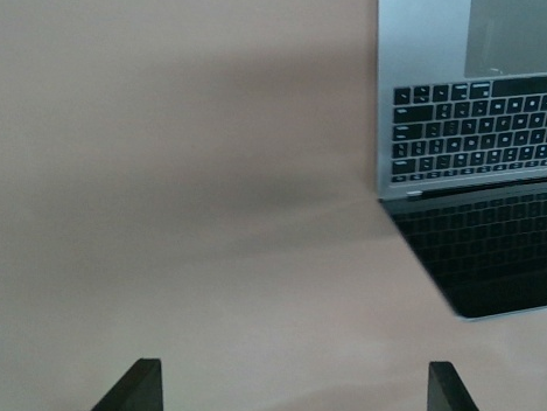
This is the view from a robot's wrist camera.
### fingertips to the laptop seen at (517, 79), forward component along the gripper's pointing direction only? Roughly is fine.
29 centimeters

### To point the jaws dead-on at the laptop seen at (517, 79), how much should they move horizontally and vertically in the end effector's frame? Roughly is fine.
Right: 20 centimeters; up: 15 centimeters

